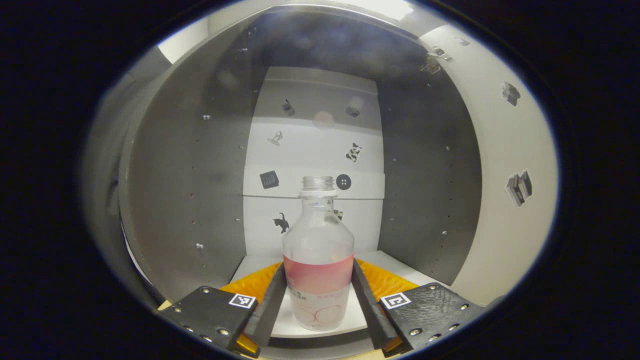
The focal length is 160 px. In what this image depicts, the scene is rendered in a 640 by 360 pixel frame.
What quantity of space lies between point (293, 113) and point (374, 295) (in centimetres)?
43.4

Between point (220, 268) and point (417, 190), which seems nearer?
point (220, 268)

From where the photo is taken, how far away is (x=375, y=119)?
0.428 m

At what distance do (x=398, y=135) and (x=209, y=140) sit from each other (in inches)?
15.65

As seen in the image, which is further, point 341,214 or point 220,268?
point 341,214

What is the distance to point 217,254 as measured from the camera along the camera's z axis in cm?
18.4

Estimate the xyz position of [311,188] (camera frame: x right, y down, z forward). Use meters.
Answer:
(-0.005, 0.006, 0.121)

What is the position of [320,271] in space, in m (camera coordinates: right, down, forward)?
(0.002, 0.074, 0.099)

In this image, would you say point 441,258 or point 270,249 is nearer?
point 441,258

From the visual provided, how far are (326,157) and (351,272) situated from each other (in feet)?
1.039

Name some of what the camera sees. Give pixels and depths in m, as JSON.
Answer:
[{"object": "cabinet", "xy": [185, 165], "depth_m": 0.123}]

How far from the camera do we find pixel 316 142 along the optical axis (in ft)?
1.275

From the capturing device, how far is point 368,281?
95 millimetres

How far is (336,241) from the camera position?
0.109 m

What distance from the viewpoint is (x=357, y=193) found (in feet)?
1.306

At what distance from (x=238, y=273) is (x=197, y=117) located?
299 mm

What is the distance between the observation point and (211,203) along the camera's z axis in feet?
0.621

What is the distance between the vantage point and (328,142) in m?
0.395
